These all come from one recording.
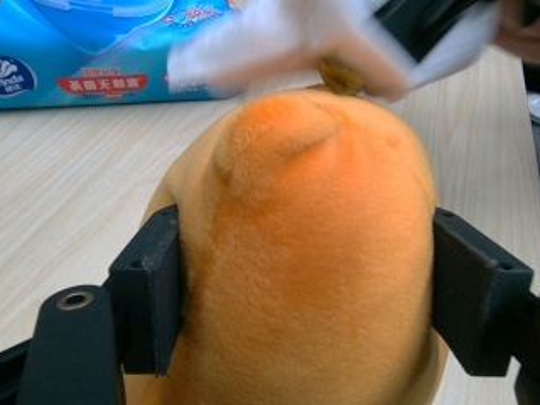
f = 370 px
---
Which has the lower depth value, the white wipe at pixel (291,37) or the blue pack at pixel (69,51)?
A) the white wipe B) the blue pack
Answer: A) the white wipe
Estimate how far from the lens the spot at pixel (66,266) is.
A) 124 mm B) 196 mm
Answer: B) 196 mm
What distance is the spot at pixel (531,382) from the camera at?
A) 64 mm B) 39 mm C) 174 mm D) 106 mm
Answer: A) 64 mm
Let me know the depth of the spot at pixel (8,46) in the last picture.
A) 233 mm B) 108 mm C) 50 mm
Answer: A) 233 mm
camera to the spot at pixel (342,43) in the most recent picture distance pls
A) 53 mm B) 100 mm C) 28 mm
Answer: B) 100 mm
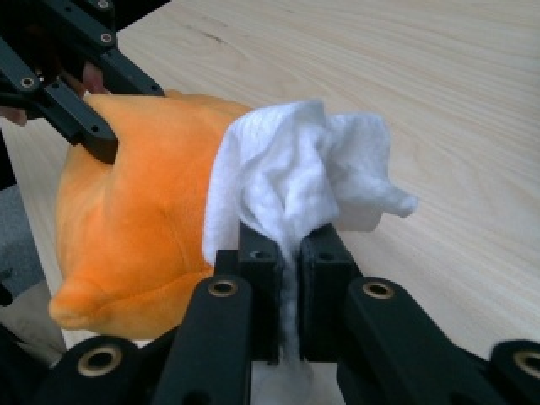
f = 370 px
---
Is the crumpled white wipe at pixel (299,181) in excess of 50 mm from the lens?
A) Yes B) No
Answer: A) Yes
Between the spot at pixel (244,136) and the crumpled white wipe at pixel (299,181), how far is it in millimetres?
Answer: 20 mm
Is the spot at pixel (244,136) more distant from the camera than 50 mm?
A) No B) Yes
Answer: B) Yes
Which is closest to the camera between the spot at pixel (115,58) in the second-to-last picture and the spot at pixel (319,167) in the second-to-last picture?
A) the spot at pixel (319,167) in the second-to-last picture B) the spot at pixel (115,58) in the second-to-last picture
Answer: A) the spot at pixel (319,167) in the second-to-last picture
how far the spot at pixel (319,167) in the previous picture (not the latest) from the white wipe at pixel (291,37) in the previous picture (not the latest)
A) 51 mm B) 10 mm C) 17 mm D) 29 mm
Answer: A) 51 mm
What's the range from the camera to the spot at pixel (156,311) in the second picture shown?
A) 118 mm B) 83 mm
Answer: A) 118 mm
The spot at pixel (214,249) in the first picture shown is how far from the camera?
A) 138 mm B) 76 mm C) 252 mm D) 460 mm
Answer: B) 76 mm
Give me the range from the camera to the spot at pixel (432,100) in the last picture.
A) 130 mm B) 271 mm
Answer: B) 271 mm
